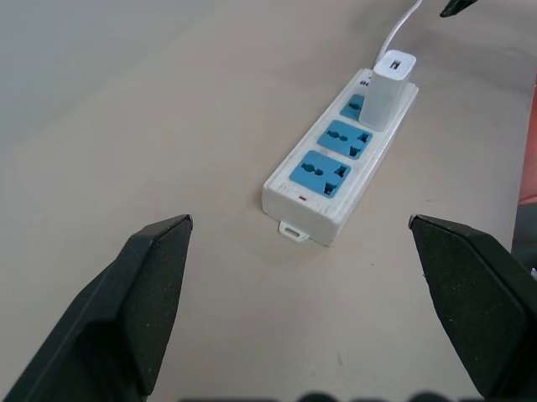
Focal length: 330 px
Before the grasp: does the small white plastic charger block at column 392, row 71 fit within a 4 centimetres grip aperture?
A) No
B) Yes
B
